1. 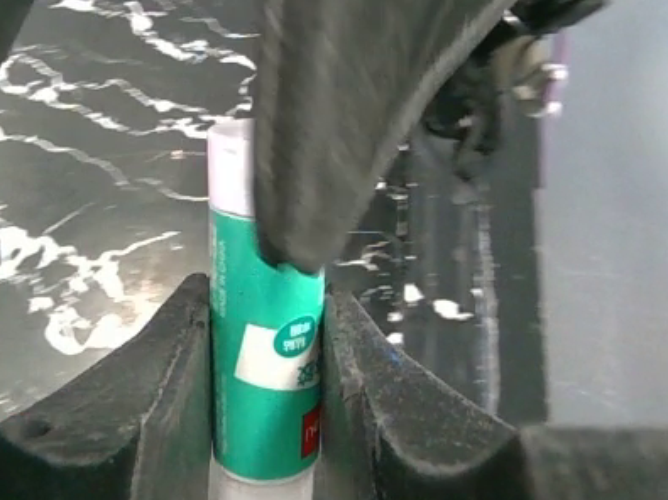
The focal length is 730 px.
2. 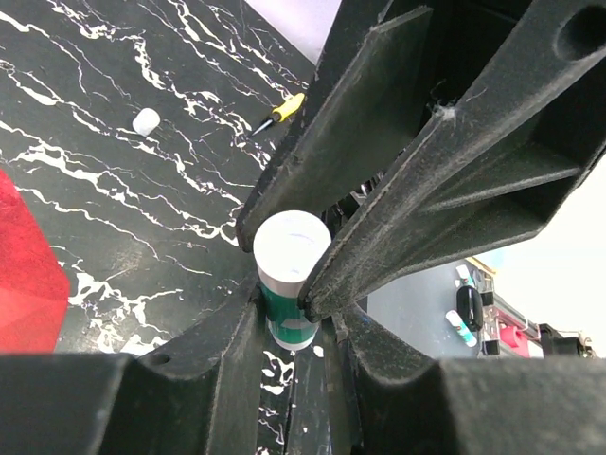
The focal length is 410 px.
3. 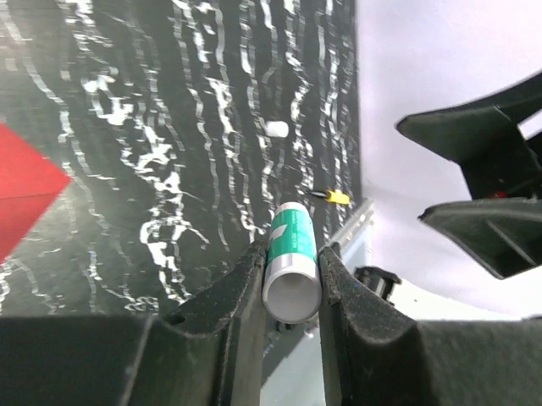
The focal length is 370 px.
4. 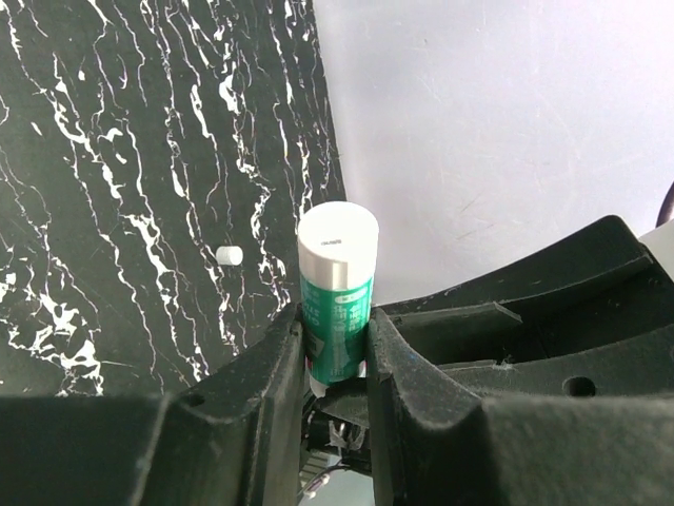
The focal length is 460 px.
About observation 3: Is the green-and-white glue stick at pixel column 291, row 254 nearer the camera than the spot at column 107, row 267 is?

Yes.

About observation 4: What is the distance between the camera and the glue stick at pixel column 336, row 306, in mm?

119

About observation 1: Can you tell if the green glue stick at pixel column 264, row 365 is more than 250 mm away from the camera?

No.

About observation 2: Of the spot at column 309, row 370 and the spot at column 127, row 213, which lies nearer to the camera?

spot at column 127, row 213

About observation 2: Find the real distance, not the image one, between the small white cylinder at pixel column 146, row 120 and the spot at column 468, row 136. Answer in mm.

389

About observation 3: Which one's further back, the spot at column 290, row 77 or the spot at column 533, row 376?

spot at column 290, row 77

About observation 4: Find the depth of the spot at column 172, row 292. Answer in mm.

438

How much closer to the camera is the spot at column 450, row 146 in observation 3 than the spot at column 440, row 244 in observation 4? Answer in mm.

501

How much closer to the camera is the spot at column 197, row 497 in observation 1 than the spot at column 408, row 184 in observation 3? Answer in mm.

675

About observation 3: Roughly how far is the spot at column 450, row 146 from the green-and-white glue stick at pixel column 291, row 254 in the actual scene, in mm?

195

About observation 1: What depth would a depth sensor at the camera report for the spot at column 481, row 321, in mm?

517

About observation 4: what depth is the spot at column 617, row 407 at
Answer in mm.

33

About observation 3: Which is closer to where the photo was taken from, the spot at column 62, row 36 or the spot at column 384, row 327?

spot at column 384, row 327

